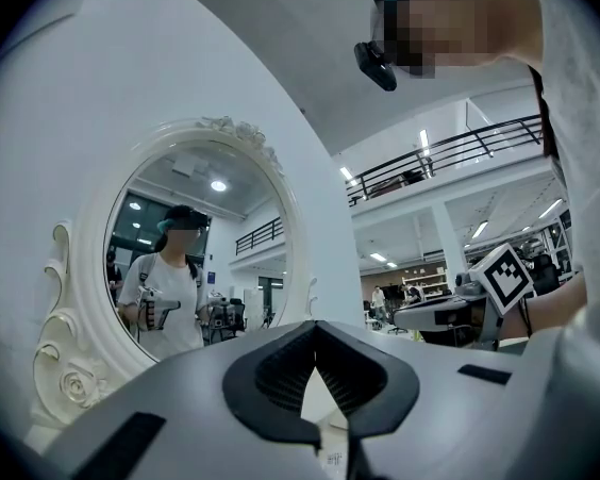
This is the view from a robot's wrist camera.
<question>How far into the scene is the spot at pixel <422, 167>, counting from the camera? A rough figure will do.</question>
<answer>8 ft</answer>
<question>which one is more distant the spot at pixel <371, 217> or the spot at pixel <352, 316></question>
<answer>The spot at pixel <371, 217></answer>
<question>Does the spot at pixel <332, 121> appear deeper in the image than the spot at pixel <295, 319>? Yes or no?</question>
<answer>Yes</answer>
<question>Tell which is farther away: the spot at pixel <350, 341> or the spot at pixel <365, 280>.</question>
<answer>The spot at pixel <365, 280></answer>
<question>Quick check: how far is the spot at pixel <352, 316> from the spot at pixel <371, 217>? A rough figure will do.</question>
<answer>8 ft</answer>
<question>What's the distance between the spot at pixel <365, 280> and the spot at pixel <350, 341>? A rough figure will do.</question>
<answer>23 ft</answer>
